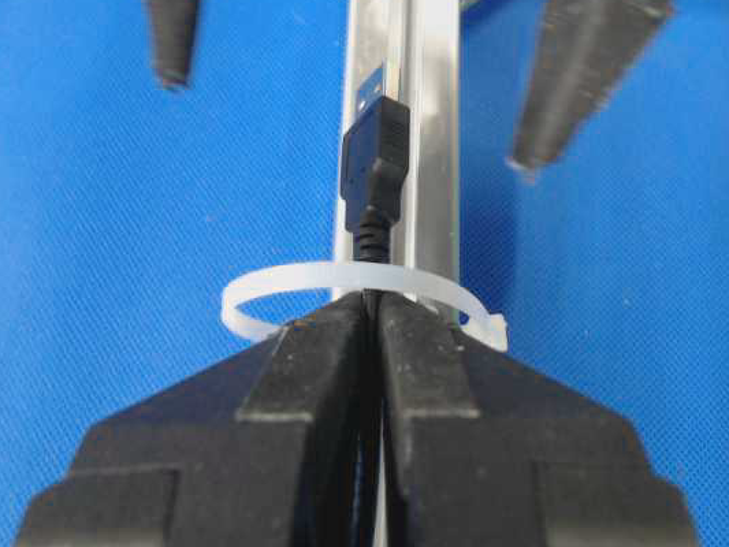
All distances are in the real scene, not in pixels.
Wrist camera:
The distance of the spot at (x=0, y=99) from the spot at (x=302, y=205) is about 9.2 cm.
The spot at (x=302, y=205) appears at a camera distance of 24.4 cm.
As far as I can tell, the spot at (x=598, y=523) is 6.6 cm from the camera.
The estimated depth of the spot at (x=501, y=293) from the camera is 23.7 cm.
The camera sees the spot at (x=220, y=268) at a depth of 23.5 cm.
